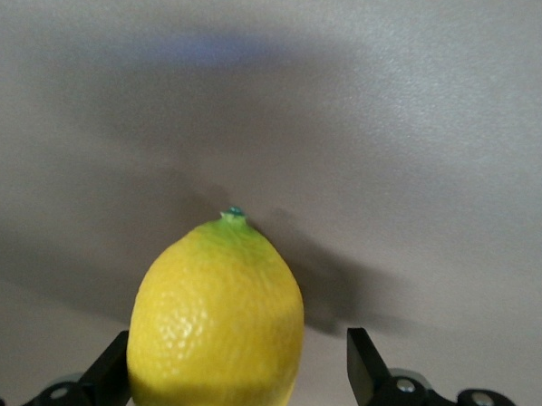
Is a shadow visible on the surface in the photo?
Yes, it is.

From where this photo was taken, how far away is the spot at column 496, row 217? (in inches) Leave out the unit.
5.3

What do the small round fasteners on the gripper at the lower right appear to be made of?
The fasteners appear to be made of metal.

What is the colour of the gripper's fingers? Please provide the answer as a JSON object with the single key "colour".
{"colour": "black"}

